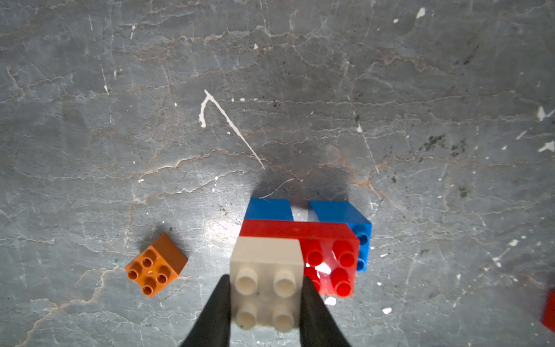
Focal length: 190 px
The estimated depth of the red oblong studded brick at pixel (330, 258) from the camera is 0.107 metres.
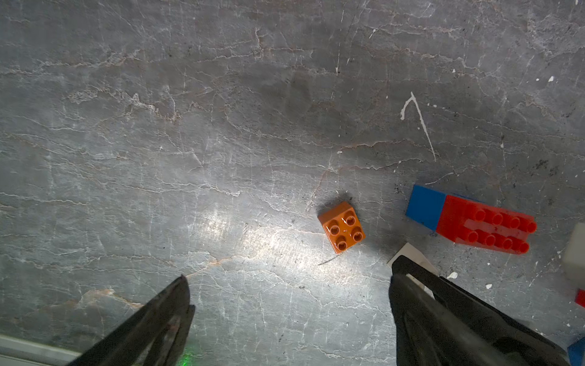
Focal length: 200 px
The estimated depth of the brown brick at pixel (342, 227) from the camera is 0.184 metres.
